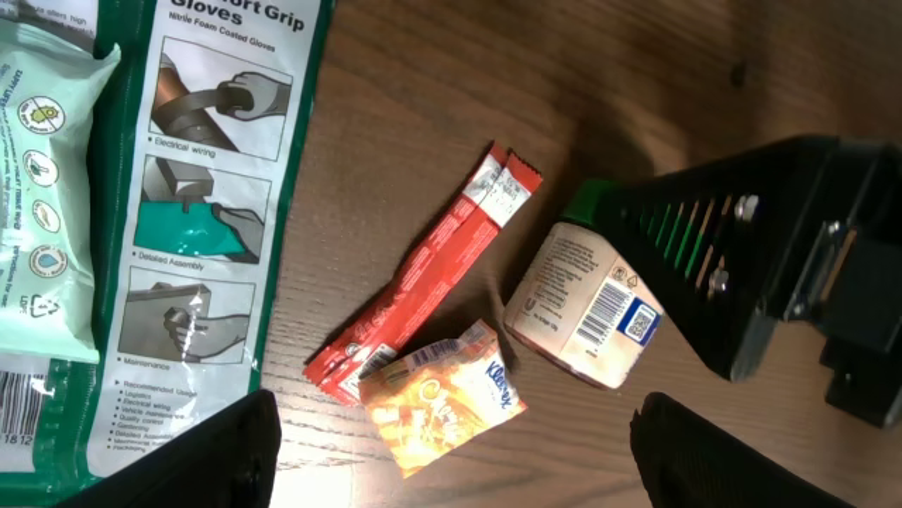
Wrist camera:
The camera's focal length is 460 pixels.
fingertips → the barcode at x=596, y=326:
12 cm
the pale green pack at x=54, y=78 left/right from fingers:
14 cm left
fingertip approach distance the pale green pack at x=54, y=78:
10 cm
Wrist-cam up/down from the gripper axis toward the pale green pack at x=54, y=78:
Up
